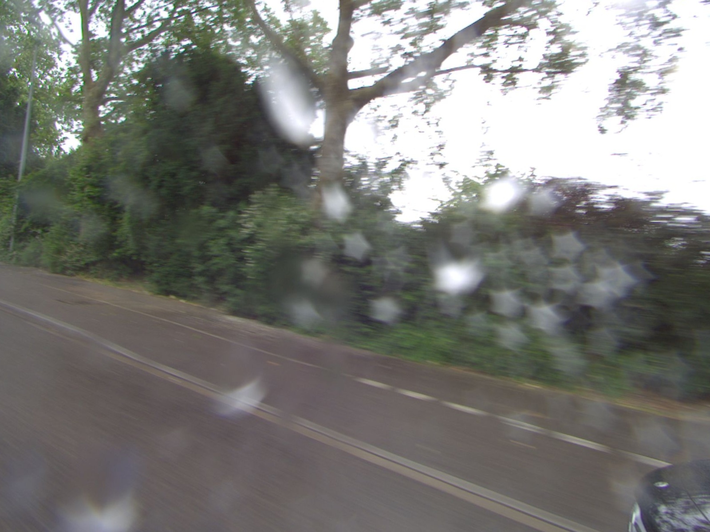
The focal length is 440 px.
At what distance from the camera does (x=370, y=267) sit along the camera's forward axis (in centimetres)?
937

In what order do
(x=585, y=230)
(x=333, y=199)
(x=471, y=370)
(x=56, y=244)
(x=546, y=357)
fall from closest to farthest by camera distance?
(x=546, y=357) < (x=471, y=370) < (x=585, y=230) < (x=333, y=199) < (x=56, y=244)

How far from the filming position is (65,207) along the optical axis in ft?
56.8

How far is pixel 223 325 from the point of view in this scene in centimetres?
983

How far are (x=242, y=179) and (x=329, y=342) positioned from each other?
5.25m

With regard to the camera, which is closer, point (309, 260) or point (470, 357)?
point (470, 357)

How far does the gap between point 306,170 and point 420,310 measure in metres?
5.61

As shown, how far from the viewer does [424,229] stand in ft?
32.8

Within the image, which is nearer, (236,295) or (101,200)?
(236,295)

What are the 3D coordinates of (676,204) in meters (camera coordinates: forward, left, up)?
(8.22, -6.10, 1.13)

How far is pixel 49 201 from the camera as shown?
1932 cm

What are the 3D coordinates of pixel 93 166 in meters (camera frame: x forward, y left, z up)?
(17.21, 10.05, 3.67)

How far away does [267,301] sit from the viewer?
34.6 feet

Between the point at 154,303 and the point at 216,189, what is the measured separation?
3503 millimetres

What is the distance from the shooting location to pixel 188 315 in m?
10.4

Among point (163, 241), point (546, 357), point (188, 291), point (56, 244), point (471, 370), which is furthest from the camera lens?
point (56, 244)

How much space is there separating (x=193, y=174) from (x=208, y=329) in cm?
490

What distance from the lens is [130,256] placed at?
16598 millimetres

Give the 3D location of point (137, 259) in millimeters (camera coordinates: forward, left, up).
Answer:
(17936, 8799, 250)

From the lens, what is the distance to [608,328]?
7.86 m

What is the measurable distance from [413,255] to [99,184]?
45.3ft

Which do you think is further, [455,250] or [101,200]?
[101,200]

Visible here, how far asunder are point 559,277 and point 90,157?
1679cm
